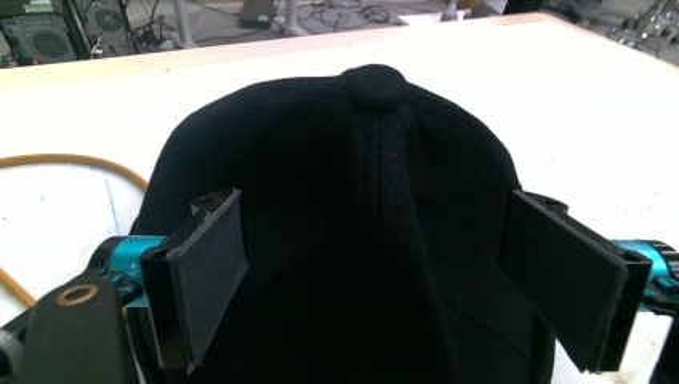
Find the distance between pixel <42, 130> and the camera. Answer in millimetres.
242

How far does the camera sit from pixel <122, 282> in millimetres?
72

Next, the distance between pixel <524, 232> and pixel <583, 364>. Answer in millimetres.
32

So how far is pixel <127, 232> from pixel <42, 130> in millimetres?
126

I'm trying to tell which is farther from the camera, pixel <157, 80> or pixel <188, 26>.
pixel <188, 26>

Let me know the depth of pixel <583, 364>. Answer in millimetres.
70

